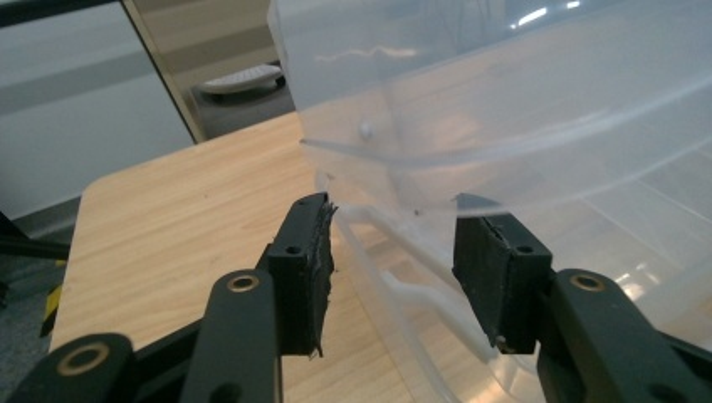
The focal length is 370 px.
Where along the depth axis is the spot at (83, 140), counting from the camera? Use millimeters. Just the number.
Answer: 1228
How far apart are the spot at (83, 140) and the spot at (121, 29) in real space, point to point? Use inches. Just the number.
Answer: 15.8
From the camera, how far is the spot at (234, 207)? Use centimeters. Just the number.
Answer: 36.8
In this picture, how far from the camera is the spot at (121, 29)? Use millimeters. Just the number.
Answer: 1105
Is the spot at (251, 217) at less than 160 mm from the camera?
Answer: nope
